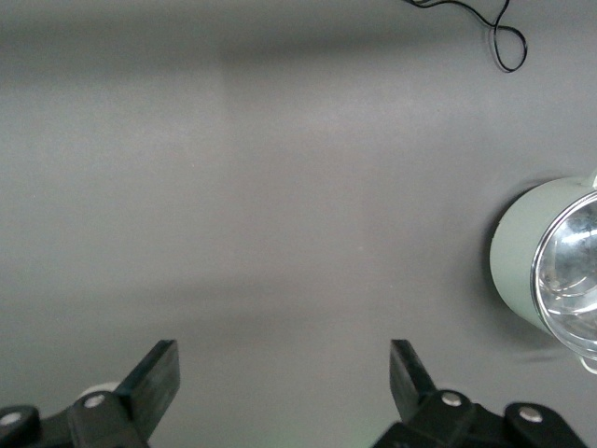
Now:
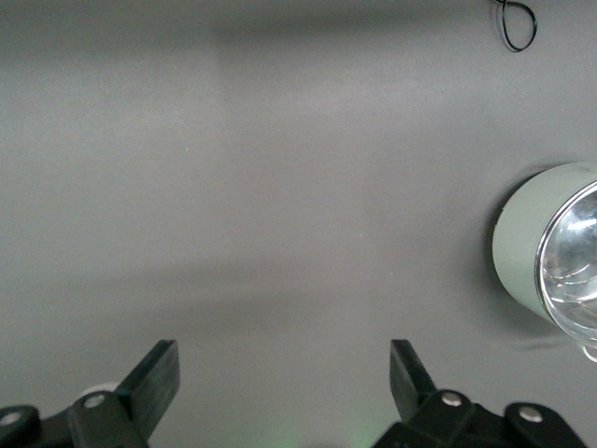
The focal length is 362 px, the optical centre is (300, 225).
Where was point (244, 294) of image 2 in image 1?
[247, 306]
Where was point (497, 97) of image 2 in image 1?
[491, 115]
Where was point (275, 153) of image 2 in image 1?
[278, 168]
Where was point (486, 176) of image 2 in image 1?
[482, 191]
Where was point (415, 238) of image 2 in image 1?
[414, 251]
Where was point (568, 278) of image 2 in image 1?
[565, 291]
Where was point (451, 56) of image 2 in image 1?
[447, 76]
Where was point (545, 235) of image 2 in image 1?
[539, 247]
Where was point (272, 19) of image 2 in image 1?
[276, 41]
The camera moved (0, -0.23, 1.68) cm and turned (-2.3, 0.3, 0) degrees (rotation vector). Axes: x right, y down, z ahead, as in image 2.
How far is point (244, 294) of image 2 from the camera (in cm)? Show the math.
Same point in image 1: (247, 306)
Lens distortion: small
Without the rotation = (247, 306) rotated by (2.3, -0.3, 0) degrees = (246, 291)
Disparity in y = 291 − 294 = -3 px, too small to triangulate
Depth ≈ 61.6 cm
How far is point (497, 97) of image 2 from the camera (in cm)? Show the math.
Same point in image 1: (491, 115)
Lens distortion: small
Without the rotation = (491, 115) rotated by (2.3, -0.3, 0) degrees = (491, 99)
Disparity in x = 491 − 497 = -6 px, too small to triangulate
Depth ≈ 55.3 cm
